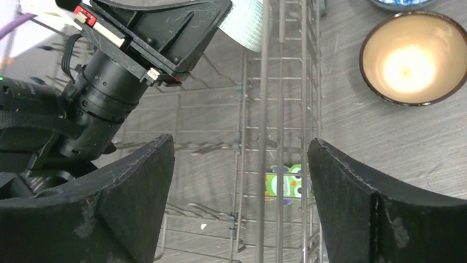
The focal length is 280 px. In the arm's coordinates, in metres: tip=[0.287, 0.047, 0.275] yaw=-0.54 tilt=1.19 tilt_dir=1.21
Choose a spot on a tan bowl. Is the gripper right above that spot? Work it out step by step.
Tan bowl: at (418, 52)
Where the gripper would land: (320, 171)
Gap right in the image ~ 0.132 m
Gap up in the image ~ 0.138 m
Image right, in the arm's axes = (cos(yaw), sin(yaw)) = (cos(-0.54), sin(-0.54)) = (0.858, -0.514)
Image up, in the arm's axes = (-sin(yaw), cos(yaw)) = (0.514, 0.858)
Move = gap right * image right + gap up * image up = 0.132 * (0.858, -0.514) + 0.138 * (0.514, 0.858) = (0.184, 0.051) m
New position = tip + move = (0.287, 0.047) + (0.184, 0.051) = (0.471, 0.098) m
Distance to move = sqrt(0.184**2 + 0.051**2) = 0.191 m
Lined up (within 0.02 m)? 0.191 >= 0.02, so no
